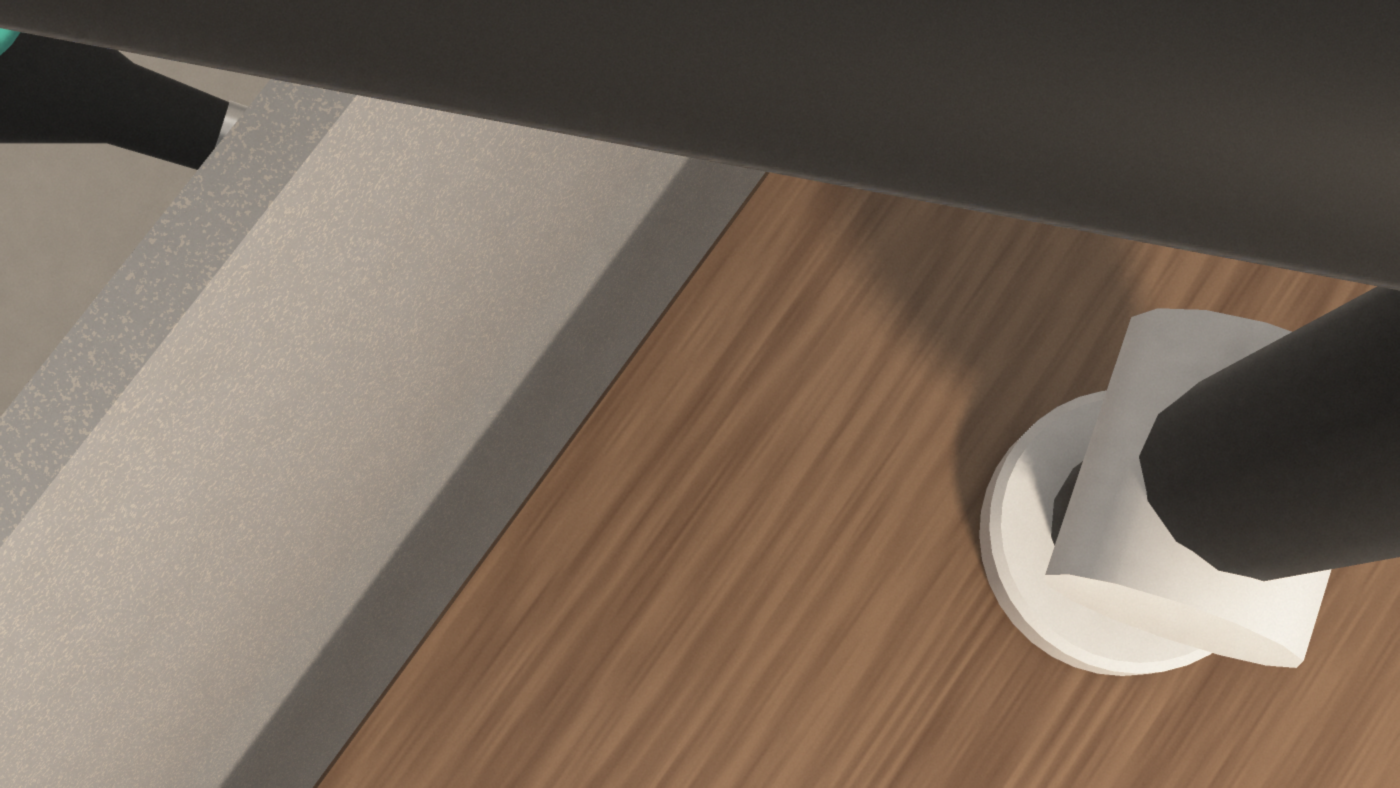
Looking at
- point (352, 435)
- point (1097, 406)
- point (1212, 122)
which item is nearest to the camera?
point (1212, 122)

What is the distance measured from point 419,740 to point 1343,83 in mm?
557

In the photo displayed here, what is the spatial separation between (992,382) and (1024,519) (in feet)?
0.237

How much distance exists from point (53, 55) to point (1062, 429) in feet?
1.345

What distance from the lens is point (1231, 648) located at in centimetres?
59.3

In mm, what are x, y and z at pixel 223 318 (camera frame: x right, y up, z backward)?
(-121, 19, -446)

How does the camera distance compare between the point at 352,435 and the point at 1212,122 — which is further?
the point at 352,435

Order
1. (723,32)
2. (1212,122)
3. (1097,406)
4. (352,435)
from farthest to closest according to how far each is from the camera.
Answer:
1. (1097,406)
2. (352,435)
3. (723,32)
4. (1212,122)

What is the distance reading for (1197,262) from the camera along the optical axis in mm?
759

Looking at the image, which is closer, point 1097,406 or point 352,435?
point 352,435

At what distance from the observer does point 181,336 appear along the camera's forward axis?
43.0 centimetres

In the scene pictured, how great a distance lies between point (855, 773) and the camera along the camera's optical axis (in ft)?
2.358

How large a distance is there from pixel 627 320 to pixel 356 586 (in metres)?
0.237

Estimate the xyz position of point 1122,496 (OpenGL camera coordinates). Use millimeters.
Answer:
(136, -33, -565)

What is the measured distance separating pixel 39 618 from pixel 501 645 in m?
0.287

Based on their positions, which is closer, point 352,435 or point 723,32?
point 723,32

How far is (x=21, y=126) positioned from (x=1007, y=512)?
1.319 ft

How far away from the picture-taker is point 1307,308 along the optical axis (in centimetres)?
75.5

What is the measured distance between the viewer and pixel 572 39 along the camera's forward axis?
0.278 metres

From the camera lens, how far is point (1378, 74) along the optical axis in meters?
0.235

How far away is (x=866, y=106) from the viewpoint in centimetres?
26.5

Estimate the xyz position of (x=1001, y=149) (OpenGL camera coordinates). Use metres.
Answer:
(0.045, 0.036, -0.261)

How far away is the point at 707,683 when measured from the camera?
72.6cm
